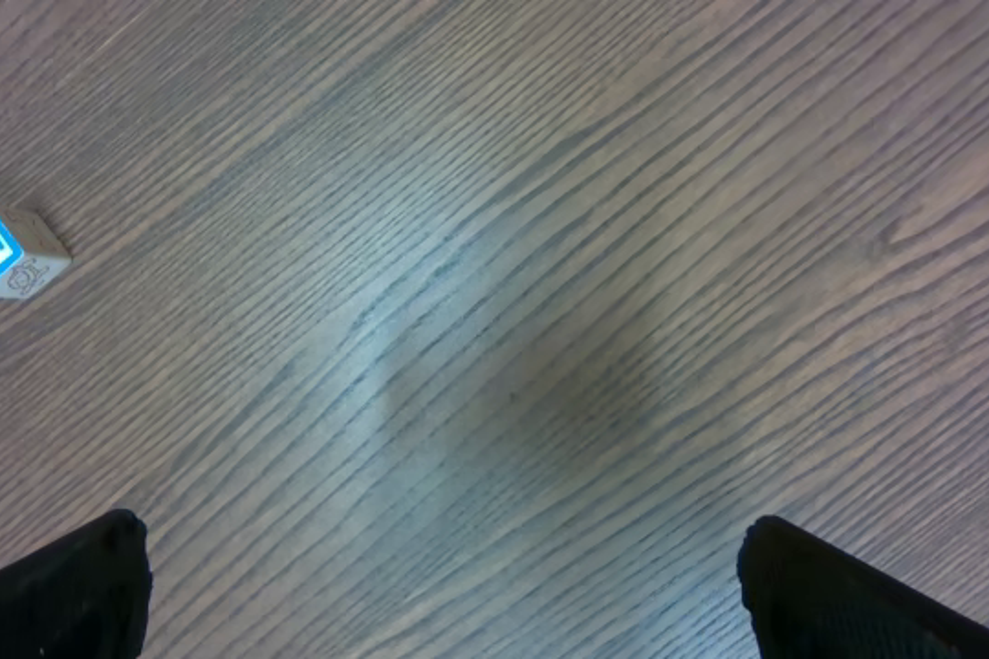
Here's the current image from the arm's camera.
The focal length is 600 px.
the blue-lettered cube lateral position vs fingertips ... 19.4 centimetres left
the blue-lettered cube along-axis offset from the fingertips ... 16.6 centimetres
